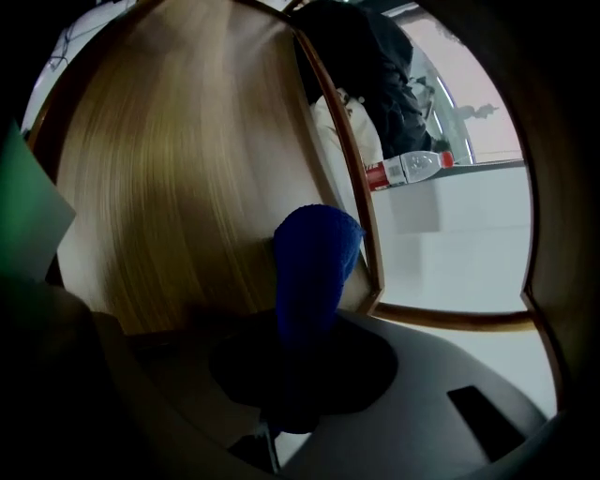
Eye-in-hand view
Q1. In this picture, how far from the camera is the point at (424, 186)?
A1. roughly 189 mm

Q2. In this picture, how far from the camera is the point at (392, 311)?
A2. roughly 153 mm

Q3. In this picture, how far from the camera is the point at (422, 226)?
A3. roughly 211 mm

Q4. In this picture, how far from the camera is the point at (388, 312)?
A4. roughly 156 mm

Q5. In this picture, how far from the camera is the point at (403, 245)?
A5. roughly 243 mm

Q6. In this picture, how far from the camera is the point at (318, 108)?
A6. roughly 237 mm

